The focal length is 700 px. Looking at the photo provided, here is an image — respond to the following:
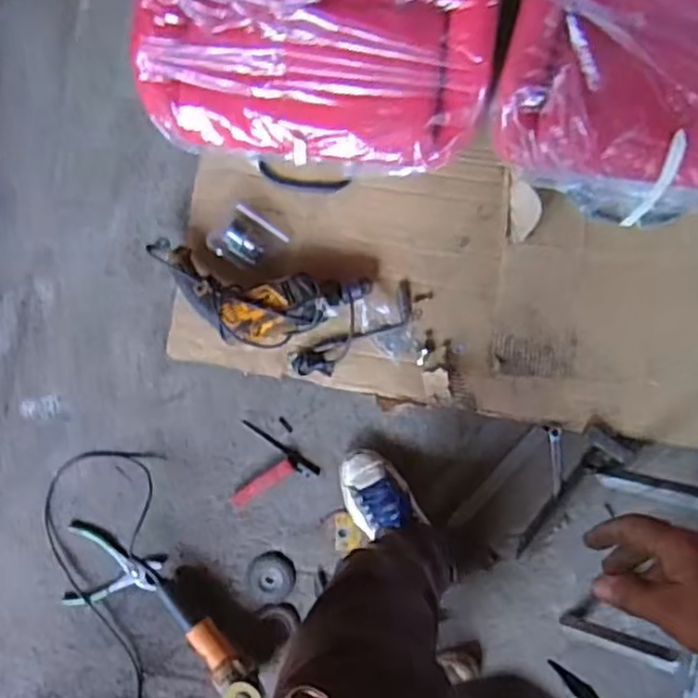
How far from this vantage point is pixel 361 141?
113.5cm

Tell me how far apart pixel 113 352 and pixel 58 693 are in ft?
2.105

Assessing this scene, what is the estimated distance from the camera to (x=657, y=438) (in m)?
1.246

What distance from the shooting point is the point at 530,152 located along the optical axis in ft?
3.688

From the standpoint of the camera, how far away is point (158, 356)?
1.270 m

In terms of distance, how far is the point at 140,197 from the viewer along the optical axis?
130.5 centimetres

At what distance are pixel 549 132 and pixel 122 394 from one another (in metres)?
0.828

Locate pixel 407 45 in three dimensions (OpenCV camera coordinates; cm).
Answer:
(8.2, -44.1, 110.1)

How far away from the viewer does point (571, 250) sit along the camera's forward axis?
1242 mm

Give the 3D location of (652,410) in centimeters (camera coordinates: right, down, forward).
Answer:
(51.7, 11.1, 124.2)

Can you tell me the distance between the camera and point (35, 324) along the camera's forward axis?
1267 millimetres

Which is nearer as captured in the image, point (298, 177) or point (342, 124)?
point (342, 124)

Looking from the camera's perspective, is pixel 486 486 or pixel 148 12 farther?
pixel 486 486

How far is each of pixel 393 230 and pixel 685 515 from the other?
0.663m

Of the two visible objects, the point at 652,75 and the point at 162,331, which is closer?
the point at 652,75

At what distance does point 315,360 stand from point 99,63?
690mm

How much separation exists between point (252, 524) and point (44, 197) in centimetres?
71.5

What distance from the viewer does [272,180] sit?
1.282 metres

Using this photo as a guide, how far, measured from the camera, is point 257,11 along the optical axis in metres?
1.074

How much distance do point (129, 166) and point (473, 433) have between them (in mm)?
793

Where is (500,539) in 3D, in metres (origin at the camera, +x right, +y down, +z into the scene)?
(0.262, 0.334, 1.214)
